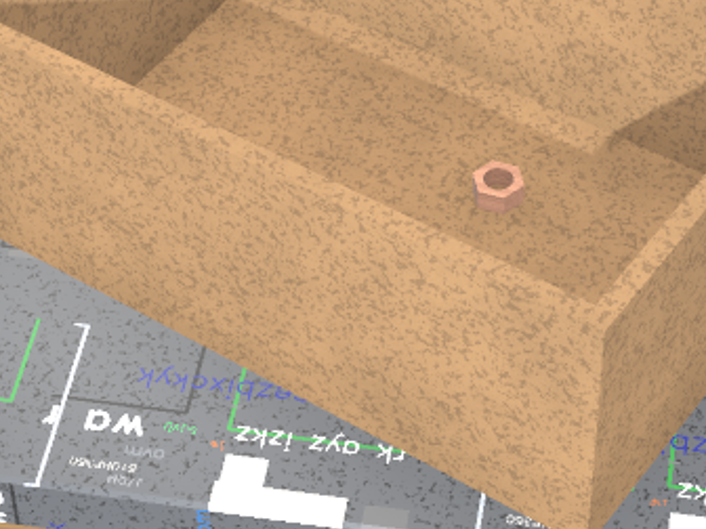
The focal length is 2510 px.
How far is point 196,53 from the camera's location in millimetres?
1121

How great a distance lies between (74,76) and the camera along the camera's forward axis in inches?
36.98

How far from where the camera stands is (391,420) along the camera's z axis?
0.959 meters

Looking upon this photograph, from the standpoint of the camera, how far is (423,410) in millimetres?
942

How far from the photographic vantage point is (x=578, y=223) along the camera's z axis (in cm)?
104.5
